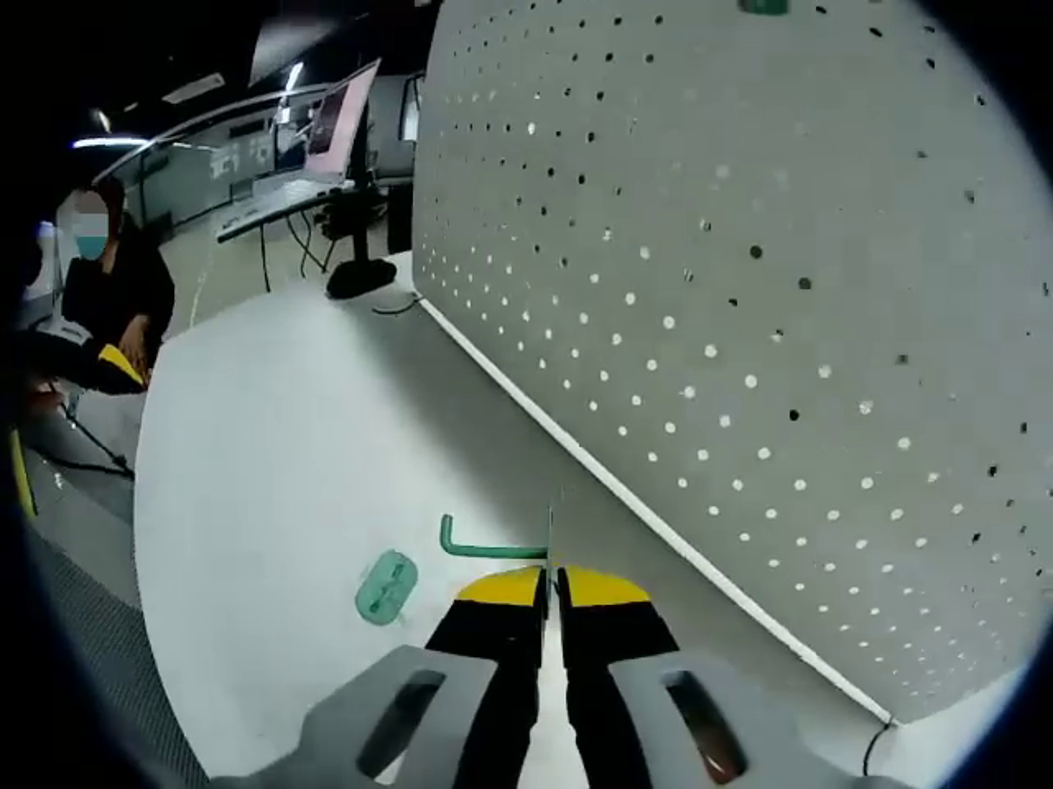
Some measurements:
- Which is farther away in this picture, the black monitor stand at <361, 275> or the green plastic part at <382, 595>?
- the black monitor stand
